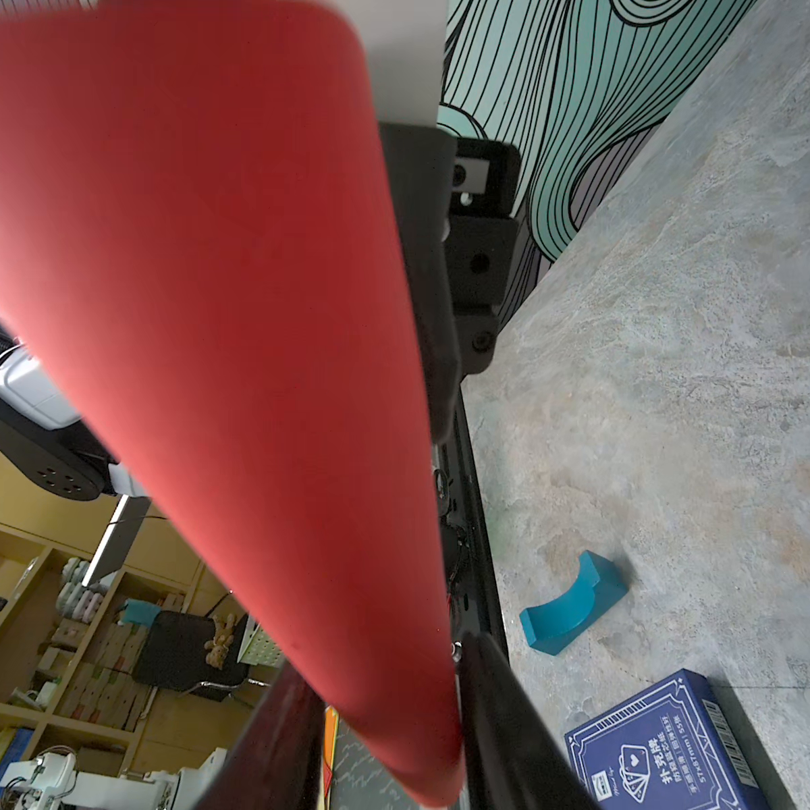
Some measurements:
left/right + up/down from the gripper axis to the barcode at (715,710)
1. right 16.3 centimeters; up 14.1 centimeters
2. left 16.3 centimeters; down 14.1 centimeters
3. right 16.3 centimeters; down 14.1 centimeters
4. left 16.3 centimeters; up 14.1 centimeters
3
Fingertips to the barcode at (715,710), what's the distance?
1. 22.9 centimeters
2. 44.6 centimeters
1
